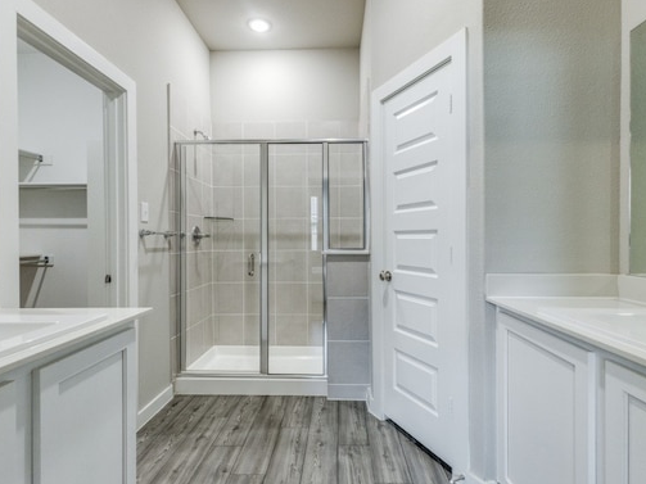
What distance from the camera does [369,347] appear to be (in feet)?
8.51

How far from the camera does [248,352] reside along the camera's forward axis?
316cm

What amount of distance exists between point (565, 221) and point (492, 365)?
0.70 meters

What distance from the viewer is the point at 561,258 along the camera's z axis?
160cm

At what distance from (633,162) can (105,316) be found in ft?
6.79

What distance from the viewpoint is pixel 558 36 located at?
159 cm

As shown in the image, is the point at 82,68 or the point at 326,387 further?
the point at 326,387

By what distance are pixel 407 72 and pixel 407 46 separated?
158 millimetres

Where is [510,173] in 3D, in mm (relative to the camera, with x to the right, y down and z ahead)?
(805, -291, 1596)

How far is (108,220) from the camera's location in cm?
207

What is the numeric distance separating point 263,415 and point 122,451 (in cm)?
134

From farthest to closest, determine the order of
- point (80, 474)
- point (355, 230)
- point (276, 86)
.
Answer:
point (276, 86) > point (355, 230) > point (80, 474)

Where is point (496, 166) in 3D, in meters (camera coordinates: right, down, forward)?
(0.74, -0.32, 1.59)

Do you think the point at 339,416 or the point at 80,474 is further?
the point at 339,416

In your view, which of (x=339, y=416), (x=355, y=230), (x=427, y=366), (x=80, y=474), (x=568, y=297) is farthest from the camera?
(x=355, y=230)

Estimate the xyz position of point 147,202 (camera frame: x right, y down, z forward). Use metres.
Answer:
(-1.11, -0.25, 2.33)

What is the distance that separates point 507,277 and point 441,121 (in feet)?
2.62

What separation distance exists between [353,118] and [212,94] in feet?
4.57

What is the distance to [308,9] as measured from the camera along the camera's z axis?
294 cm

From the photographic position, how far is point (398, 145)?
2.13 meters

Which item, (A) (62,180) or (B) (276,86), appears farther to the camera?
(B) (276,86)

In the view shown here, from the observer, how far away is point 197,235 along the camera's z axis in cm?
304

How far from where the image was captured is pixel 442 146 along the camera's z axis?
5.88 ft
